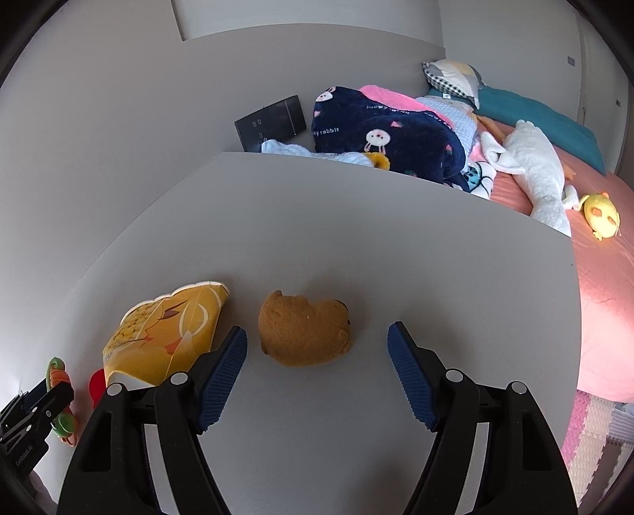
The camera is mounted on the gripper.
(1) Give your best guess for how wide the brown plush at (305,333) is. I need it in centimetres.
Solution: I'd estimate 4.5 centimetres.
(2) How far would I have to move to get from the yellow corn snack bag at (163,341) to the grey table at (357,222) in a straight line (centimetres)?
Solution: That's roughly 15.4 centimetres.
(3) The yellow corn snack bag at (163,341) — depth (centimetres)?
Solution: Maybe 10.3 centimetres.
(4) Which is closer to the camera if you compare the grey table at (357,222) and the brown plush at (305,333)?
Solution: Looks like the brown plush.
